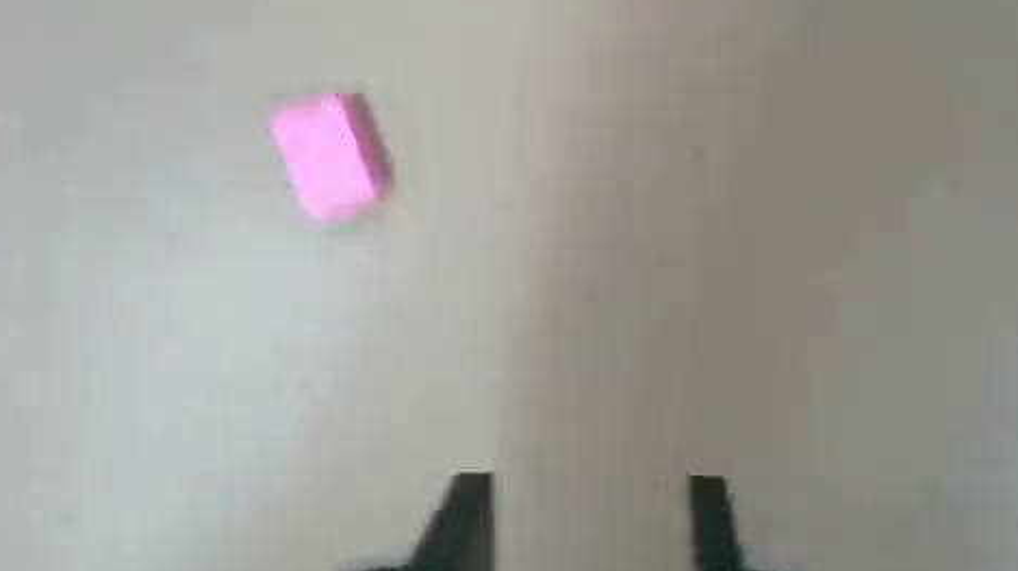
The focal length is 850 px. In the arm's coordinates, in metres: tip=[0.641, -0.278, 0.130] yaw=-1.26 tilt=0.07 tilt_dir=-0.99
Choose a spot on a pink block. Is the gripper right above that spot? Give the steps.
Pink block: pixel (322, 133)
Spot straight below the gripper: (593, 355)
Error right in the picture ≈ -0.083 m
Error up in the picture ≈ 0.074 m
Picture right, in the arm's axes = (cos(yaw), sin(yaw)) = (cos(-1.26), sin(-1.26)) = (0.306, -0.952)
Picture up, in the arm's axes = (-sin(yaw), cos(yaw)) = (0.952, 0.306)
Move = error right × picture right + error up × picture up = -0.083 × (0.306, -0.952) + 0.074 × (0.952, 0.306) = (0.045, 0.102) m
Goal = tip + move = (0.641, -0.278) + (0.045, 0.102) = (0.686, -0.176) m
Distance to move = √(0.045² + 0.102²) = 0.111 m
Lined up (within 0.02 m)? 0.111 ≥ 0.02, so no
